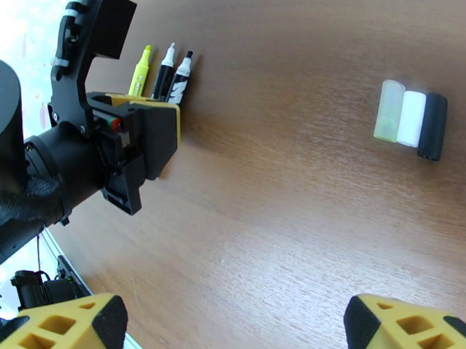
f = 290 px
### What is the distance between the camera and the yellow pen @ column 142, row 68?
Estimated at 304 millimeters.

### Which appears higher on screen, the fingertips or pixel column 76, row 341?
In the image, the fingertips appear higher than pixel column 76, row 341.

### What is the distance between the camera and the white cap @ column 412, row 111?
Estimated at 142 millimeters.

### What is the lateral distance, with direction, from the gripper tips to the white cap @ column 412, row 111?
For the white cap @ column 412, row 111: 94 millimeters right.

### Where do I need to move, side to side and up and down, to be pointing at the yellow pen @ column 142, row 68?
Go 118 millimeters left and 41 millimeters up.

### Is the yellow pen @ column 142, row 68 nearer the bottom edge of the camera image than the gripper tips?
No.

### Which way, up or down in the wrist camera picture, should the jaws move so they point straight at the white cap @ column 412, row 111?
Move up in the image.

